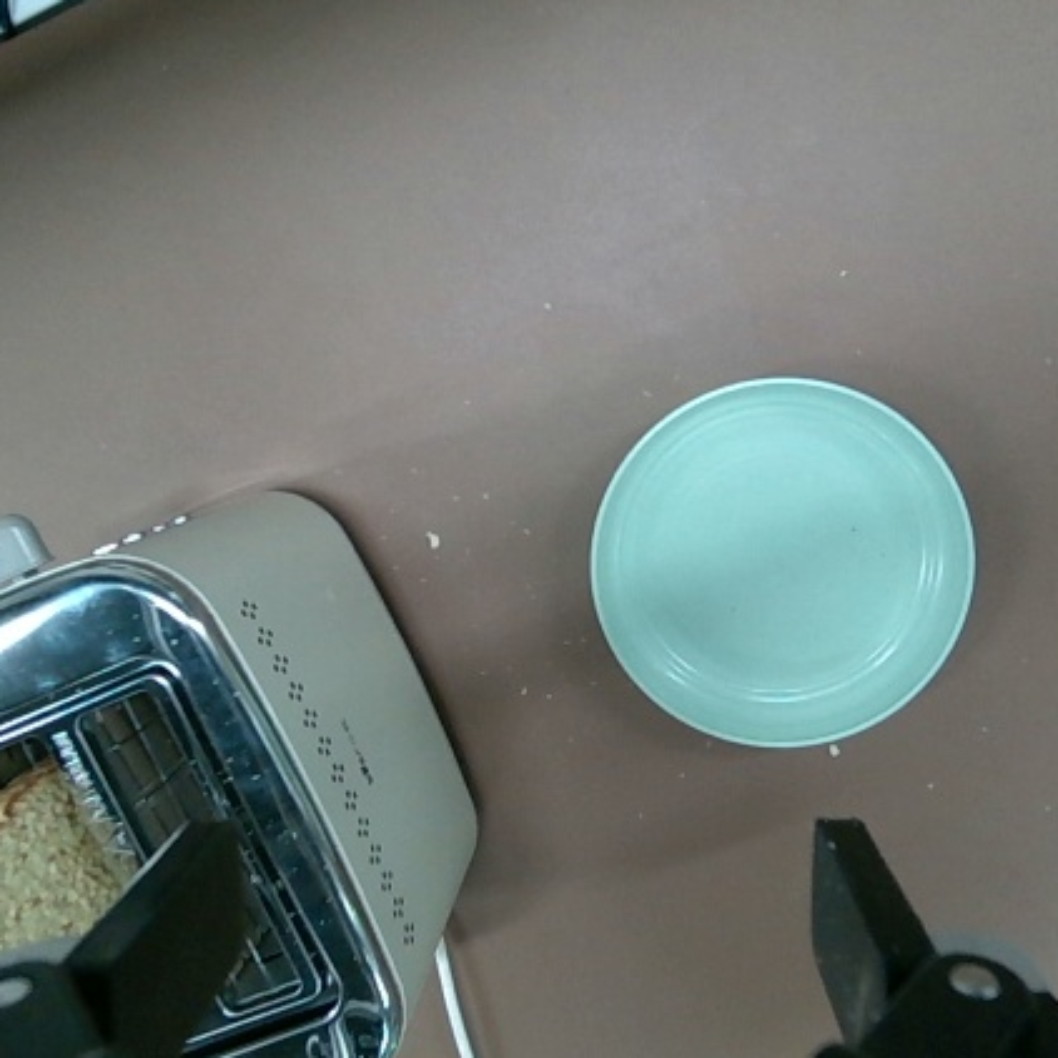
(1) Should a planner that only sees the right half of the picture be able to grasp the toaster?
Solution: no
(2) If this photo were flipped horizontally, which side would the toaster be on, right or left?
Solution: right
